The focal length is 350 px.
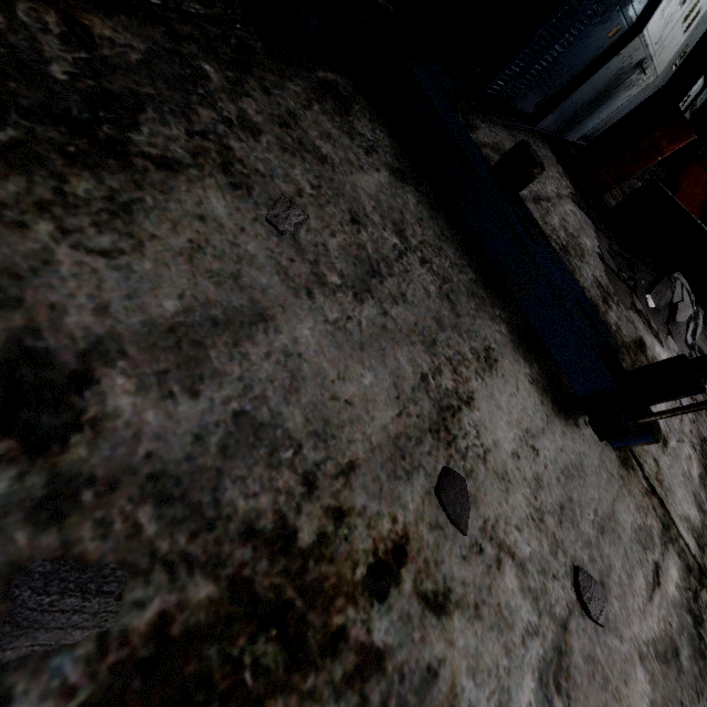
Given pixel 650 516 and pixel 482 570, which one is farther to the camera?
pixel 650 516

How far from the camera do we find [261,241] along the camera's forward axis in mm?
1103

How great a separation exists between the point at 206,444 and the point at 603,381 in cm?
171

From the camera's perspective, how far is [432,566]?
1027 mm

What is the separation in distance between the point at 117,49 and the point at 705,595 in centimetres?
372

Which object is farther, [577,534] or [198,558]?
[577,534]

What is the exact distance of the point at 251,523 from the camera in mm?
789

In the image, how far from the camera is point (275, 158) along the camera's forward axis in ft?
4.21

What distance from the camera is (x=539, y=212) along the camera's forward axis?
2941mm

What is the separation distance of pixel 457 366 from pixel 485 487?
0.47m

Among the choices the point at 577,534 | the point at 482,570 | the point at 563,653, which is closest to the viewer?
the point at 482,570

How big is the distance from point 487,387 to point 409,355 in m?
0.46

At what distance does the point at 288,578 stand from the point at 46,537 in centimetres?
46

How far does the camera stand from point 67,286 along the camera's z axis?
29.6 inches

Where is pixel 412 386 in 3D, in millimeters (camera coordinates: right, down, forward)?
(211, 116, 1261)

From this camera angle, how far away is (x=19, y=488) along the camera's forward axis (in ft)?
1.96

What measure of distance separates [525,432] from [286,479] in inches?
46.0

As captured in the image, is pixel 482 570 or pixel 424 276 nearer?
pixel 482 570

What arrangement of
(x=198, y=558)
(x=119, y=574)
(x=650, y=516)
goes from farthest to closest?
(x=650, y=516) → (x=198, y=558) → (x=119, y=574)

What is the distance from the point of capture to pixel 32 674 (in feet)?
1.75

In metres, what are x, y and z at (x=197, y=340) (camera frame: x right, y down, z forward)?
(-0.38, -0.03, 0.87)

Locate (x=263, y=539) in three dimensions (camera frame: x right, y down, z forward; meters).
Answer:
(-0.20, 0.42, 0.79)

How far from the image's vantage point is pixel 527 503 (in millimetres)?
1397
